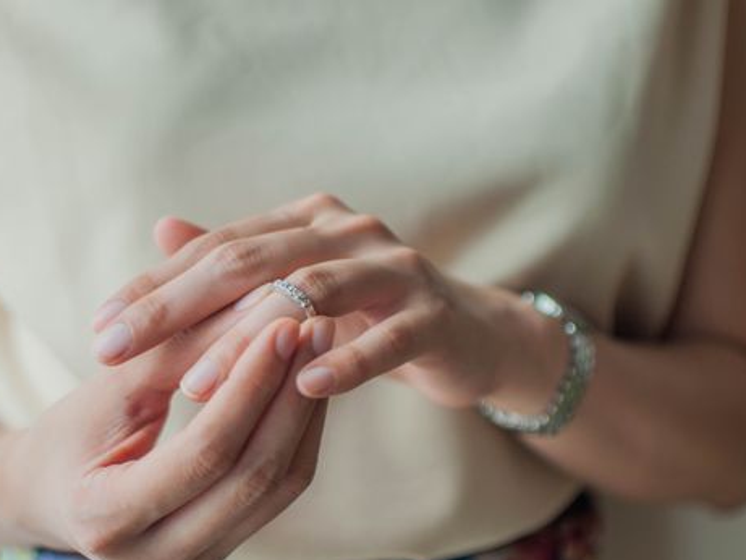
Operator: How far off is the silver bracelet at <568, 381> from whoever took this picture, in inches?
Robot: 29.2in.
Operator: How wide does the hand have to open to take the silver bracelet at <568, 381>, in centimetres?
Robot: 5.2cm.
